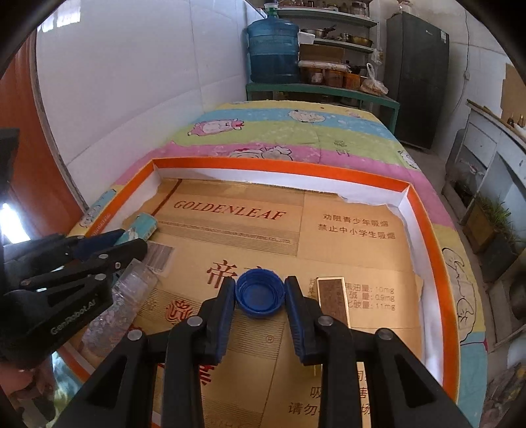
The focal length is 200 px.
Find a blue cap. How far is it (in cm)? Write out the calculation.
Location: (260, 290)
Endpoints: (260, 268), (260, 317)
Span in pixels = 317 - 268 = 49 px
Physical span: about 3.0 cm
Depth = focal length * physical span / span in pixels = 200 * 3.0 / 49 = 12.2 cm
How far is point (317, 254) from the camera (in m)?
0.150
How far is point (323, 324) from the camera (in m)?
0.072
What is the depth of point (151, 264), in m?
0.148
